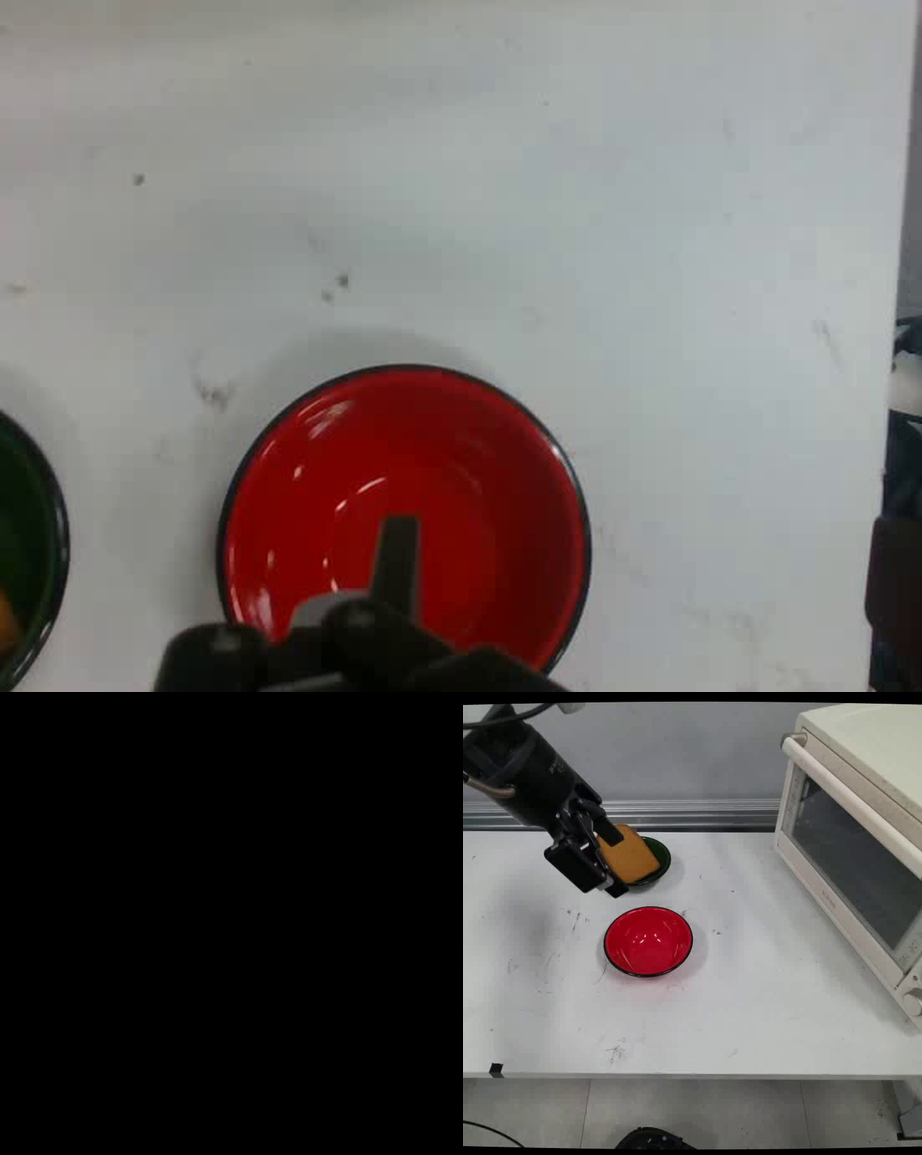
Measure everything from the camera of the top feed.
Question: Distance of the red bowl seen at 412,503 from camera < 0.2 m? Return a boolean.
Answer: false

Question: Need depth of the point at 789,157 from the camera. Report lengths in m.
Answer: approx. 0.52 m

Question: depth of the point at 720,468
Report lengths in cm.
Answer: approx. 48 cm

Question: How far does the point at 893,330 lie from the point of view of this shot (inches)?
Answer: approx. 20 in

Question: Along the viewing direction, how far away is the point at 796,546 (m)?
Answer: approx. 0.47 m

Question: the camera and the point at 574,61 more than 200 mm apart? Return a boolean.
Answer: true

